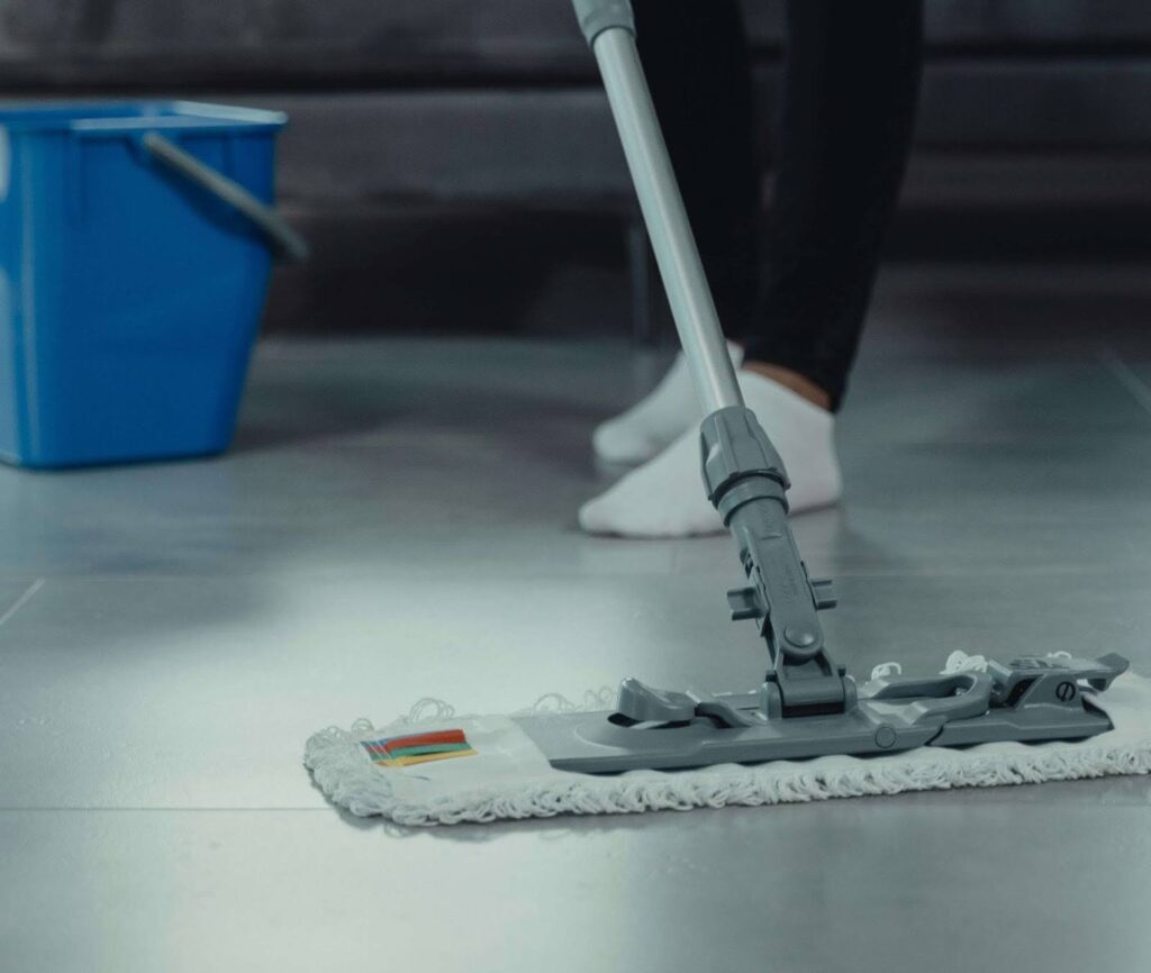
Q1. is the white sock at pixel 682,485 thinner than 0.041 meters across
A1. nope

Q2. Ranking the white sock at pixel 682,485 and the yellow stripe on label at pixel 422,758 by distance from the camera, which comes out farther?
A2. white sock

Q3. Estimate the actual length of the mop head clamp at pixel 806,665. In metres, please.
A3. 0.4

Q4. Please report the distance between the lens and the color-coded stripe label at pixel 418,747. In metres, please.
A4. 1.7

